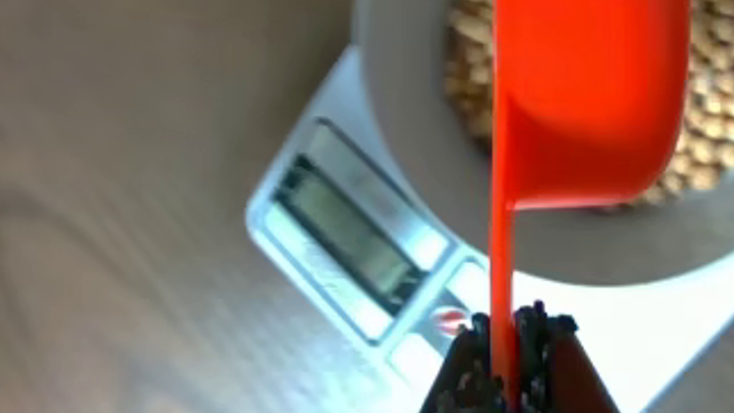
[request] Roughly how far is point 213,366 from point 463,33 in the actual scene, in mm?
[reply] 197 millimeters
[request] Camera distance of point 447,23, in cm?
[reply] 20.5 centimeters
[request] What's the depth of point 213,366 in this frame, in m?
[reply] 0.336 meters
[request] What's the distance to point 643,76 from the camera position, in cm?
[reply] 9.5 centimeters
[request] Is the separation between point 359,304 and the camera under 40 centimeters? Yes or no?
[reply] yes
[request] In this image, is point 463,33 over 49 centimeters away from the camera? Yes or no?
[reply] no
